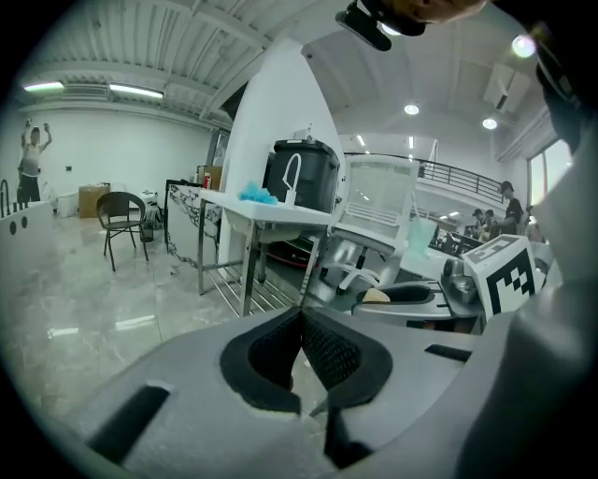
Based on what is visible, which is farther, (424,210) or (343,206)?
(424,210)

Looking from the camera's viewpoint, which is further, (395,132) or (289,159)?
(395,132)

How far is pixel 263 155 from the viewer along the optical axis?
1.121 metres

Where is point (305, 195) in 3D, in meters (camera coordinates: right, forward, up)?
(0.045, 1.088, 0.330)

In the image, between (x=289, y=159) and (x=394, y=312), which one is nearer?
(x=394, y=312)

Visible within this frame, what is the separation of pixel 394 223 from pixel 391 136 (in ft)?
22.334

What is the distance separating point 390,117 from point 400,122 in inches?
18.00

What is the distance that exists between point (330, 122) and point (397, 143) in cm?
413.3

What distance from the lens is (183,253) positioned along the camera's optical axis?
3.561 ft

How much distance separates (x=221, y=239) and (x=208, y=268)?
0.314m

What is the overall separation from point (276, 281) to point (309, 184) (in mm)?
781

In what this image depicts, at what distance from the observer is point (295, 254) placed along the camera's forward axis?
1.155 metres

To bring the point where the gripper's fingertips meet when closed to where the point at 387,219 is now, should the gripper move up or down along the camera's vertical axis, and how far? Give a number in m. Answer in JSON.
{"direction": "up", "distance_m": 0.165}

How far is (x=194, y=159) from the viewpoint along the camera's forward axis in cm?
320.3

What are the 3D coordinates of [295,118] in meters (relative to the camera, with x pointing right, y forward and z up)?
(-0.064, 2.100, 2.144)

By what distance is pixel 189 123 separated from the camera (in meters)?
2.626

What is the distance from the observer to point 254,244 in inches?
16.80

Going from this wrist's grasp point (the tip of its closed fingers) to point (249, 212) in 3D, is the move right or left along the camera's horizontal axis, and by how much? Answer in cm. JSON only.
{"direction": "left", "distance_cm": 15.2}

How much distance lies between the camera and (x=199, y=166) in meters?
3.338

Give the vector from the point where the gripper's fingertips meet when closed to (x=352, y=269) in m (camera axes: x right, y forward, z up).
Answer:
(0.408, 0.942, -0.197)

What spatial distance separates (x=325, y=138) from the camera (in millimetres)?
2904

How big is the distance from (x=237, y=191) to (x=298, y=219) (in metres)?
0.782

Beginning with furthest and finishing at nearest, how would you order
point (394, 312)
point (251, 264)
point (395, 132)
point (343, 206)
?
point (395, 132) → point (343, 206) → point (251, 264) → point (394, 312)

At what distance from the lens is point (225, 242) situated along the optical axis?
1137 mm

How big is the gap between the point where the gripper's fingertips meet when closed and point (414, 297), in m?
0.148

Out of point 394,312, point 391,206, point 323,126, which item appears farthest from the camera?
point 323,126

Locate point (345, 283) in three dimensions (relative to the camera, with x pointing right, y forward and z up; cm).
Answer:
(30.8, 90.4, -30.3)
